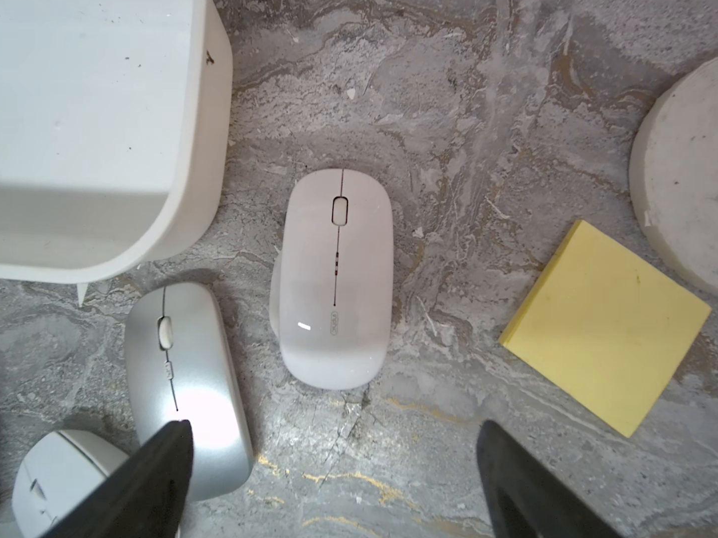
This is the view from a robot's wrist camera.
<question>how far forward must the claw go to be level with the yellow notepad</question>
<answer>3.0 inches</answer>
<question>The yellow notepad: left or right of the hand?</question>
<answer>right</answer>
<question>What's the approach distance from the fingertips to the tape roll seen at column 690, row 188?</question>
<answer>4.2 inches</answer>
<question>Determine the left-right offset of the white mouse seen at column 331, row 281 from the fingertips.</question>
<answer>0.1 inches to the left</answer>
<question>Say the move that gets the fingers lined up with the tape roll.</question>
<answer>7.2 inches to the right, 1.4 inches up</answer>
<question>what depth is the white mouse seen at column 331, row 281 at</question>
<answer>6.5 inches</answer>
